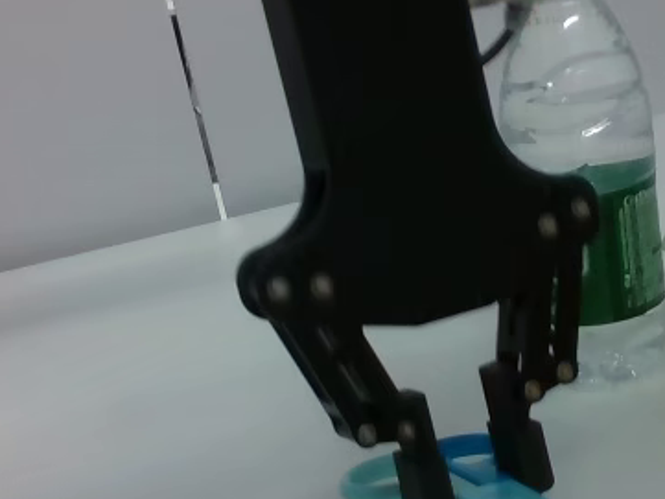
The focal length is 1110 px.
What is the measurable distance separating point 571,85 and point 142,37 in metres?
0.431

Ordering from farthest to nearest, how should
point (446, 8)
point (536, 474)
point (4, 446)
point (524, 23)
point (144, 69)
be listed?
point (144, 69) → point (4, 446) → point (524, 23) → point (536, 474) → point (446, 8)

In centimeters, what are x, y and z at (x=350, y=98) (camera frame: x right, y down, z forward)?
(0.4, -3.3, 24.7)

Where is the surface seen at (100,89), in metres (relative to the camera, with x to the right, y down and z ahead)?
(-0.155, -0.107, 0.778)

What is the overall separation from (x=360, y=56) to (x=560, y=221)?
0.204ft

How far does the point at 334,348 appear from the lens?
0.254 meters

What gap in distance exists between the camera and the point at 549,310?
27.3 cm

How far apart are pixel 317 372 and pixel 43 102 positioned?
56.3 centimetres

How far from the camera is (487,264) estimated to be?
0.848ft

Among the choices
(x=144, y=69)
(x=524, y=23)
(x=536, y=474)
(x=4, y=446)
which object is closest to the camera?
(x=536, y=474)

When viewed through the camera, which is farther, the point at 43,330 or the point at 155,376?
the point at 43,330

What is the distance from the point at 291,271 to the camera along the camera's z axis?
248 millimetres

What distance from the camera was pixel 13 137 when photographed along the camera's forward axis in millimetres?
773

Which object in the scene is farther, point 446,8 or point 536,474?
point 536,474

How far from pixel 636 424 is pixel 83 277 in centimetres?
41.9

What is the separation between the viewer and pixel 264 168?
2.686ft

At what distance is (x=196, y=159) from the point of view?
0.806 metres

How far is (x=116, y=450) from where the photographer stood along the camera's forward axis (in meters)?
0.475

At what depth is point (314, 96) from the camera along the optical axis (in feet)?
0.804

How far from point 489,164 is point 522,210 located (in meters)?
0.014

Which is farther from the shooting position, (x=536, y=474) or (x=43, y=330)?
(x=43, y=330)

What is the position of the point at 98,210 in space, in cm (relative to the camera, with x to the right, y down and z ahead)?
(-16.2, -2.6, 80.1)

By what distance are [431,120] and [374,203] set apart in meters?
0.023
